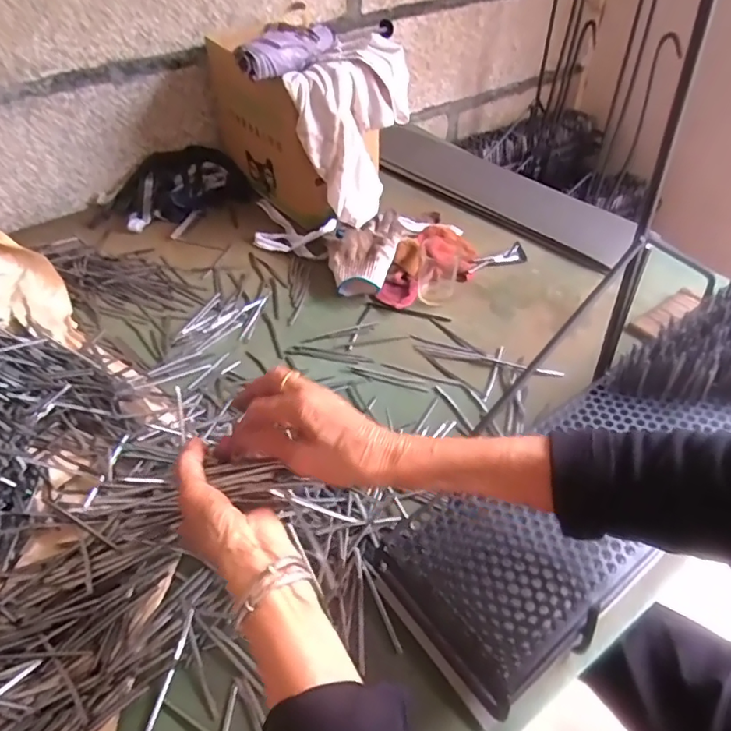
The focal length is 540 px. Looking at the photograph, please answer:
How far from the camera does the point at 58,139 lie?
933 millimetres

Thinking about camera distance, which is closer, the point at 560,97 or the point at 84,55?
the point at 84,55

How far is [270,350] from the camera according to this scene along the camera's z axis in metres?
0.738

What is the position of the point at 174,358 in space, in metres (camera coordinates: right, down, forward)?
(-0.256, -0.009, 0.727)

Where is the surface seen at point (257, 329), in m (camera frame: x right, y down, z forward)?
(-0.153, -0.051, 0.769)

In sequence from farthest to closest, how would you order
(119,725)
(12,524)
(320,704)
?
(12,524) > (119,725) > (320,704)

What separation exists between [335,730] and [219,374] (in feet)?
1.624

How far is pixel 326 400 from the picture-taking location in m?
0.426

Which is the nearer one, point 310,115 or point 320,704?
point 320,704

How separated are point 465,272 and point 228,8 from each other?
0.671 meters

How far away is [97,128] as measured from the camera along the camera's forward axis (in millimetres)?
959

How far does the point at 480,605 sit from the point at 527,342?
1.294 ft

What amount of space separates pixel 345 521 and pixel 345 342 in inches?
11.18

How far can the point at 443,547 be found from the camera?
444 millimetres

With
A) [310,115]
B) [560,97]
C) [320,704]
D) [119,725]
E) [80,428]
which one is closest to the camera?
[320,704]

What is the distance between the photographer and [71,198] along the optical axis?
1.004m

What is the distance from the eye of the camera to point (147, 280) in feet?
2.801

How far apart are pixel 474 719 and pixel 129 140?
104.0cm

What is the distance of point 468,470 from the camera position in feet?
1.260

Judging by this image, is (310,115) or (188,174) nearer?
(310,115)

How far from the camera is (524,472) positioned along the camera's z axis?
0.376 m

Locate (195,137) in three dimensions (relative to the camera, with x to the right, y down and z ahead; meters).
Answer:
(-0.332, -0.445, 1.058)

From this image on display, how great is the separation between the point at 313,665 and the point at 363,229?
665 mm
